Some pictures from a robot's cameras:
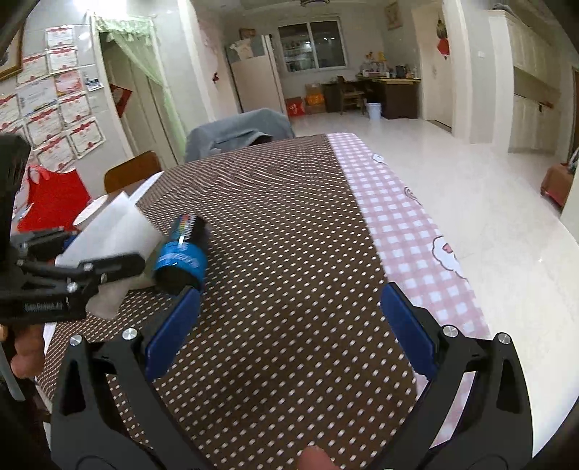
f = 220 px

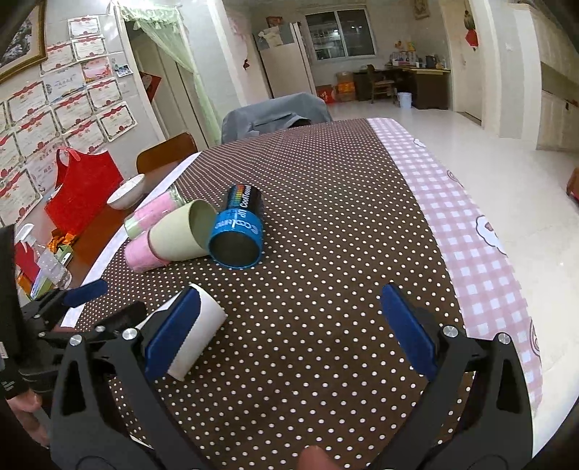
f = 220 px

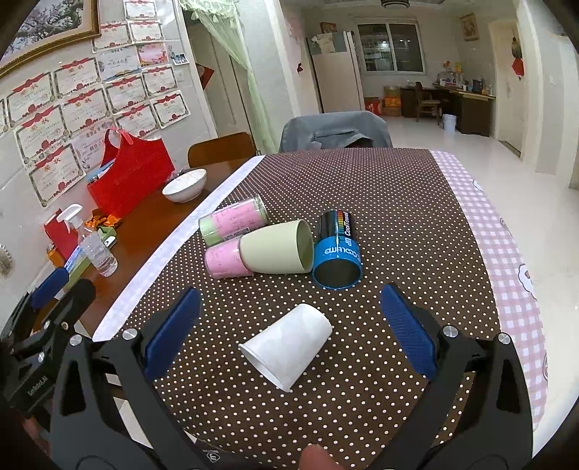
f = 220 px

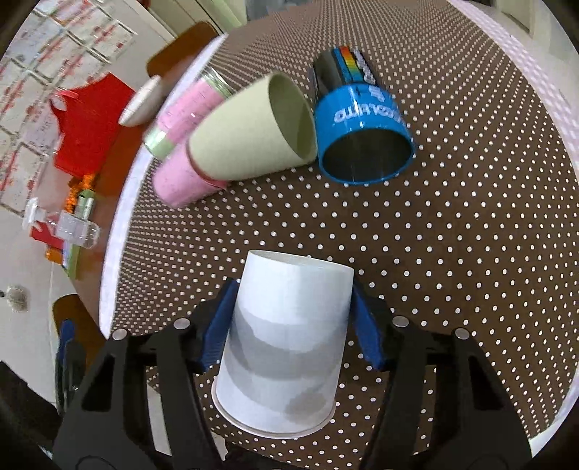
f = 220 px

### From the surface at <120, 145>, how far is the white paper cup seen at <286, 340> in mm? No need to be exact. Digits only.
696

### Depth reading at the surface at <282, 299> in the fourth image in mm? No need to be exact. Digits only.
86

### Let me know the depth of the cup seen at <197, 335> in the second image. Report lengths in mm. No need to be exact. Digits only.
175

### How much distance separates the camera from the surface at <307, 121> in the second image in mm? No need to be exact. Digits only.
845

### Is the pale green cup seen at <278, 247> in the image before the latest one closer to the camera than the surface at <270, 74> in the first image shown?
yes

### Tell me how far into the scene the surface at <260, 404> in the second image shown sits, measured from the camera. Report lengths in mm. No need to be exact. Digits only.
143

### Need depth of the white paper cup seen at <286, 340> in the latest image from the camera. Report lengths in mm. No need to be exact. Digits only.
81

